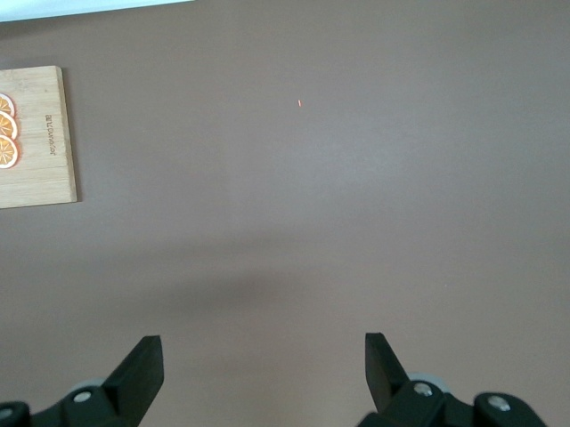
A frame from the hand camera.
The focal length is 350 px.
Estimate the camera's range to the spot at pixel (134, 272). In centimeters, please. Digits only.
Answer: 62.5
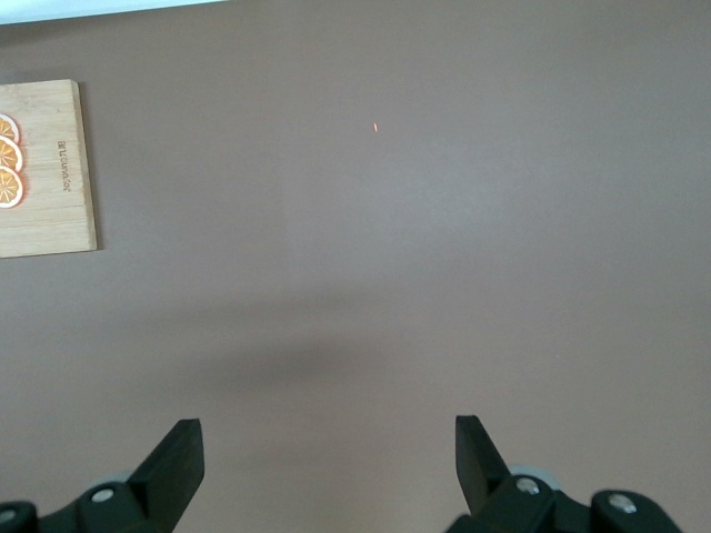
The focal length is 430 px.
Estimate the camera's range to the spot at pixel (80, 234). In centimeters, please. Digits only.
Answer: 60.2
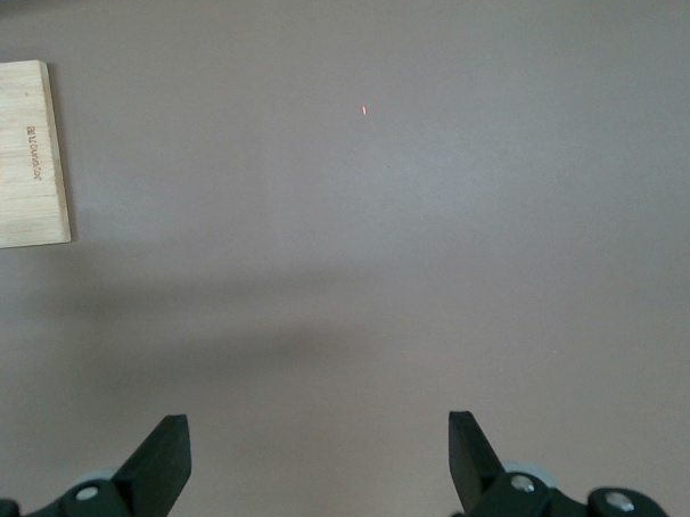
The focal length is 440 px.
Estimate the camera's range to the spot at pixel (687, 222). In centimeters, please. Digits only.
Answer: 57.1
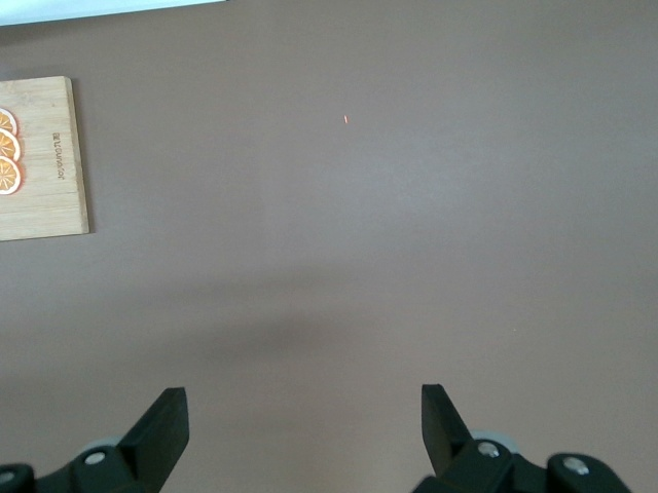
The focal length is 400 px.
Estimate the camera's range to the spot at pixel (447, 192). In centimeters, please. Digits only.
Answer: 59.9
